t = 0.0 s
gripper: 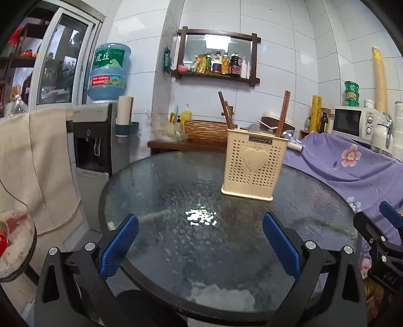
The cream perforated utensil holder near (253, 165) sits 33.5 centimetres from the camera.
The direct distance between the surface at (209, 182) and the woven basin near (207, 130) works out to 57.3 centimetres.
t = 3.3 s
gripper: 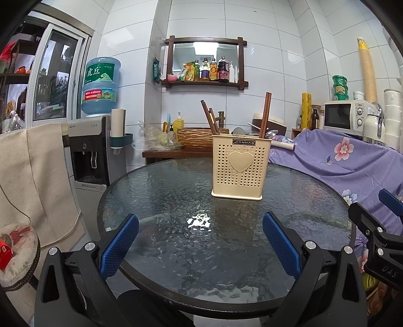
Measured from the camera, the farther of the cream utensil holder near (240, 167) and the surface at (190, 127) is the surface at (190, 127).
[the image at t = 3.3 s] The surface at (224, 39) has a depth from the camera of 106.4 centimetres.
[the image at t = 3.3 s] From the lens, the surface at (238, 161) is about 35.5 centimetres away.
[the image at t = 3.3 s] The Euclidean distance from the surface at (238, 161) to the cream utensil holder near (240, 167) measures 1.5 centimetres.
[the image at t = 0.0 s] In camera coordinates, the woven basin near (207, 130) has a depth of 94.1 centimetres.
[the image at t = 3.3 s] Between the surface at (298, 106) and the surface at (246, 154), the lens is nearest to the surface at (246, 154).
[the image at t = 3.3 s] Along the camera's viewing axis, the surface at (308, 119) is 111.3 centimetres out.
